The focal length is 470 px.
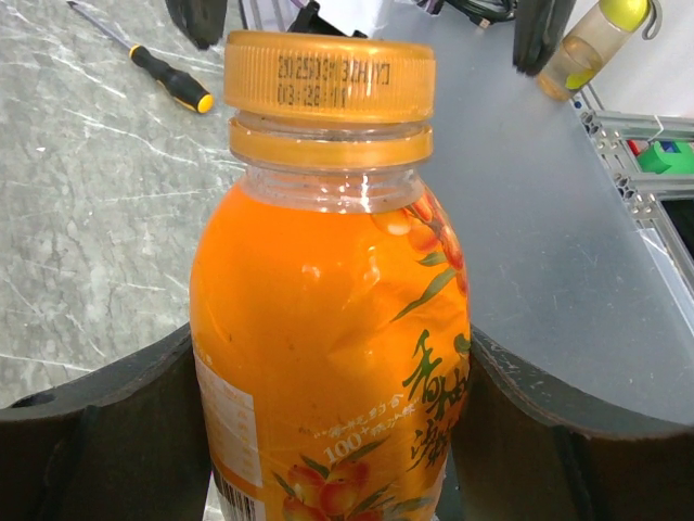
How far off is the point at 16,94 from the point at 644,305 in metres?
0.75

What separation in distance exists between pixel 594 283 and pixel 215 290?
0.59 meters

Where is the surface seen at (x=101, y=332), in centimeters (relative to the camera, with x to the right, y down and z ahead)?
(-19.8, 5.8, 38.0)

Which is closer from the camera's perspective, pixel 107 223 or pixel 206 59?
pixel 107 223

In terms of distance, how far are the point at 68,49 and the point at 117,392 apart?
0.54 m

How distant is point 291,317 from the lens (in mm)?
82

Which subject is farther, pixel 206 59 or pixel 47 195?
pixel 206 59

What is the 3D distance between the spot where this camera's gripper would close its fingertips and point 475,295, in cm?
38.9

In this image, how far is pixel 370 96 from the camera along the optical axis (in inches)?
2.95

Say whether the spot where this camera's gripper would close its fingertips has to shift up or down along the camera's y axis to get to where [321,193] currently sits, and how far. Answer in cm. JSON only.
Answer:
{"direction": "up", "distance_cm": 3.0}

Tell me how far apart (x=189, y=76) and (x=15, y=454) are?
51.7 centimetres

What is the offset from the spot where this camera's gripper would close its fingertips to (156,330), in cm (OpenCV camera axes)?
(-15.6, 4.0, 24.4)

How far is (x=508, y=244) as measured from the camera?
0.56 m

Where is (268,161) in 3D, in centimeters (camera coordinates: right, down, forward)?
(-1.4, -1.7, 8.2)

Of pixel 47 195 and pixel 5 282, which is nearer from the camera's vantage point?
pixel 5 282

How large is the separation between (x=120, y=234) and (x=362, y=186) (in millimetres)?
394

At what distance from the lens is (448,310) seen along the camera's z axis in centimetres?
9.5

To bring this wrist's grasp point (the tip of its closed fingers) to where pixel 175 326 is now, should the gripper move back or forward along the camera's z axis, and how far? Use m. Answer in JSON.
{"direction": "forward", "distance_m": 0.251}

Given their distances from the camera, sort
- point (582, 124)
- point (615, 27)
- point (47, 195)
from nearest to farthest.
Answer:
point (47, 195) → point (615, 27) → point (582, 124)

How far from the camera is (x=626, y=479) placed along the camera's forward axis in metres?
0.05

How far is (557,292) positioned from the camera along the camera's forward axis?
55.2cm

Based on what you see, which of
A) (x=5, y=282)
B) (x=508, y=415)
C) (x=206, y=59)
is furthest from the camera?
(x=206, y=59)

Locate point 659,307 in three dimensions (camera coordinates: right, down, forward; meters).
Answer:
(0.413, 0.062, 0.601)

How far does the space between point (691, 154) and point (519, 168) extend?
16.08 inches

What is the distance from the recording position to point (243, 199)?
9.1 centimetres

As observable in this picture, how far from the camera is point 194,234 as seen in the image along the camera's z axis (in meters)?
0.44

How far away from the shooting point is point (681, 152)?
2.586 ft
